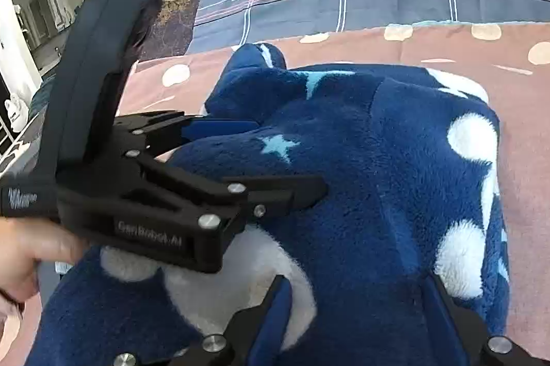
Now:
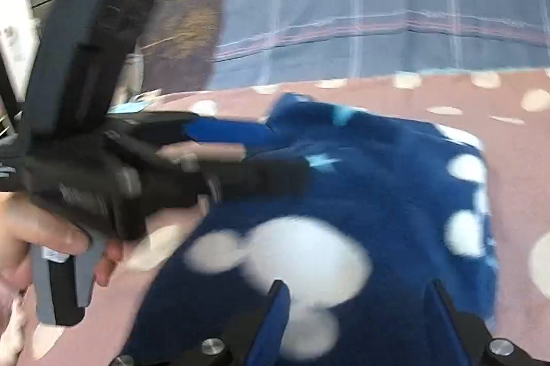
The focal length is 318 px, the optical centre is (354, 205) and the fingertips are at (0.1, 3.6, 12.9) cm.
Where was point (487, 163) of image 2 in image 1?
[494, 117]
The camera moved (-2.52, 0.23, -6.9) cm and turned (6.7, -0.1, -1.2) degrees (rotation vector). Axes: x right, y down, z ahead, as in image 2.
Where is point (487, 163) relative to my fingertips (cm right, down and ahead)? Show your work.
Same point in image 1: (494, 117)
Lens distortion: too large to triangulate
Depth by eye: about 31.7 cm
Right of the camera: about 14.1 cm
Down from the camera: about -4.5 cm
Offset = (right, down, depth) - fingertips = (14.1, -4.5, 31.7) - (0.1, 3.6, 12.9) = (14.0, -8.1, 18.8) cm
If I closed now, would that point be between the fingertips? no
